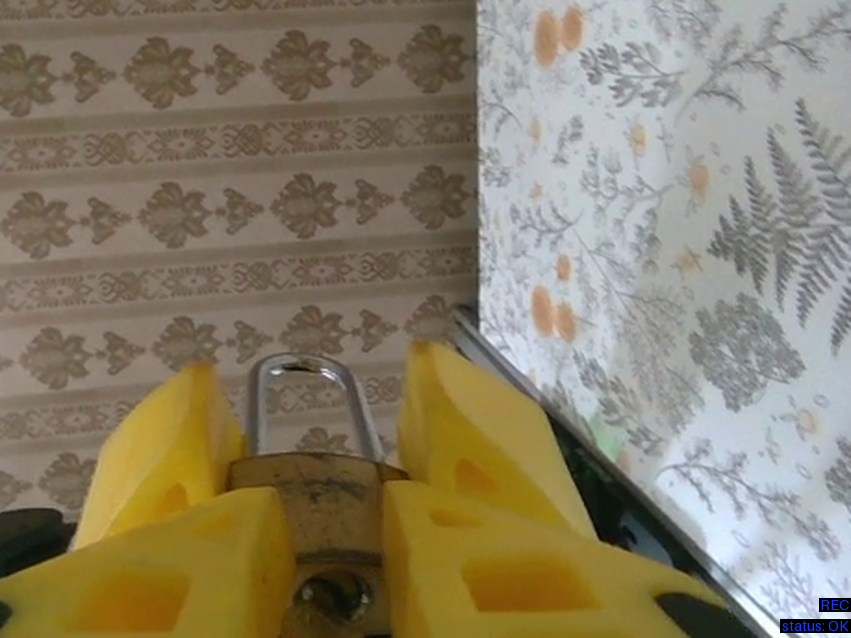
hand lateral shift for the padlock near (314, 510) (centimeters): 0.2 to the left
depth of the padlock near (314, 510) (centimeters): 9.5
